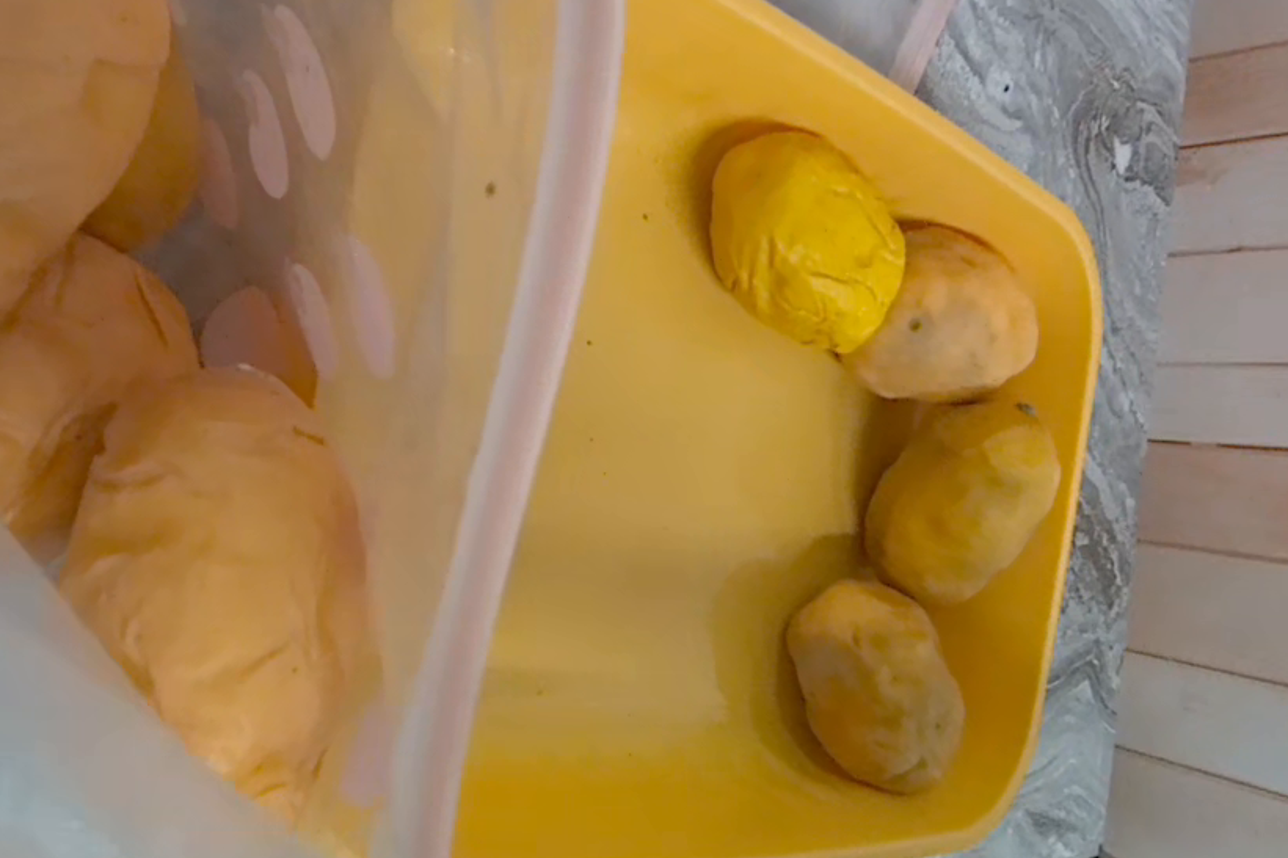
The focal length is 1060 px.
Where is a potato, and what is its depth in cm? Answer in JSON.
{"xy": [885, 700], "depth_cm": 40.8}
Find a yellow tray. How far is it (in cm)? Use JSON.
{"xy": [644, 778], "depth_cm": 37.9}
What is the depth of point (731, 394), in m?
0.411
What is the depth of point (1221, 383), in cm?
67.0
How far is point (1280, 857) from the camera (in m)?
0.642
